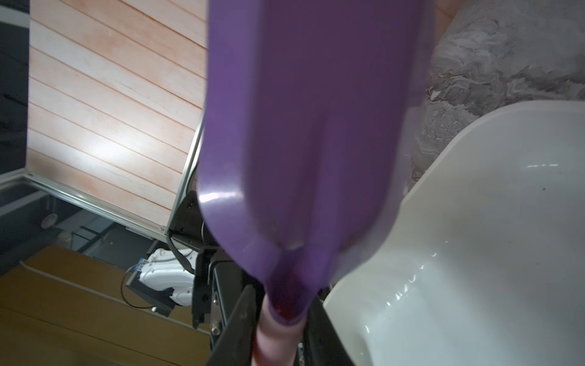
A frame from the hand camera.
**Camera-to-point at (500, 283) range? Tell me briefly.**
7.4 inches.

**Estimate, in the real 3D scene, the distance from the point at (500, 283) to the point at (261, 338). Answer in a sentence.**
It comes to 9.6 inches.

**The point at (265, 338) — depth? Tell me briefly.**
Looks like 2.7 inches.

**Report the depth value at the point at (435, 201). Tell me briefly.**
About 9.2 inches from the camera.

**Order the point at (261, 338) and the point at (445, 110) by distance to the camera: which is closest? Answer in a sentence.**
It's the point at (261, 338).

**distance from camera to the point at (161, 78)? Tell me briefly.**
Roughly 21.8 inches.

